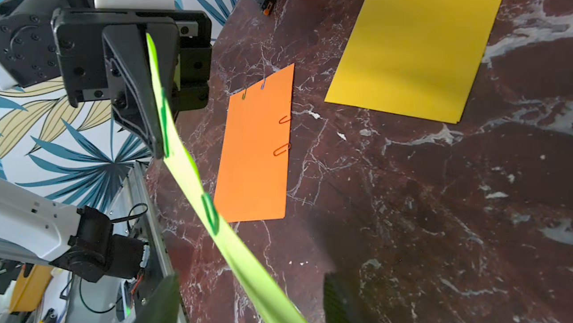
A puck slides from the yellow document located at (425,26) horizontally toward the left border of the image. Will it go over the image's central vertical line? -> yes
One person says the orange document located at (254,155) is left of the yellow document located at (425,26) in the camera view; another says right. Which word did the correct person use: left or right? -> left
